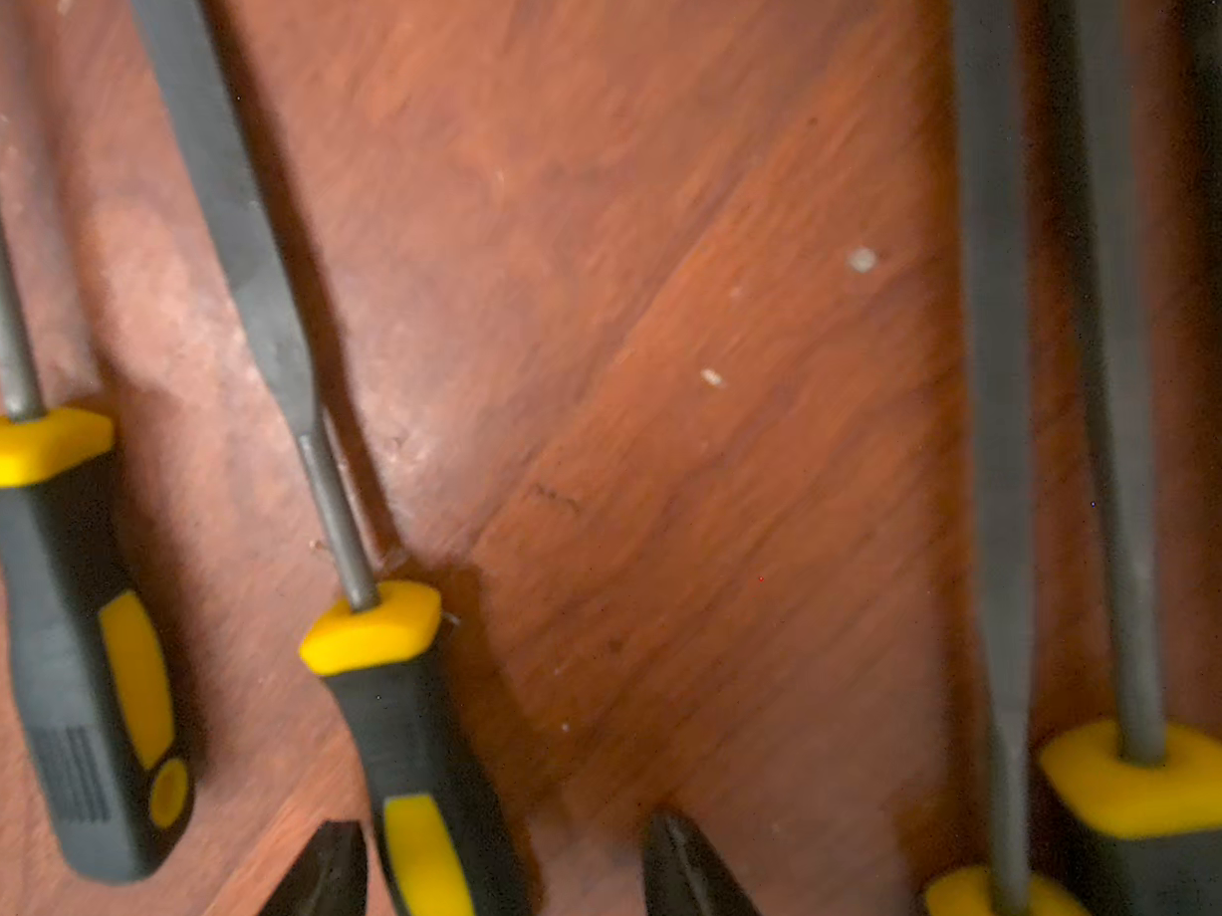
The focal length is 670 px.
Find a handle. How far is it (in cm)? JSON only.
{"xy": [451, 867], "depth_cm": 8.4}
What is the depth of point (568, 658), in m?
0.087
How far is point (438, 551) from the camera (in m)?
0.085
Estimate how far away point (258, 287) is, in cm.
7.4
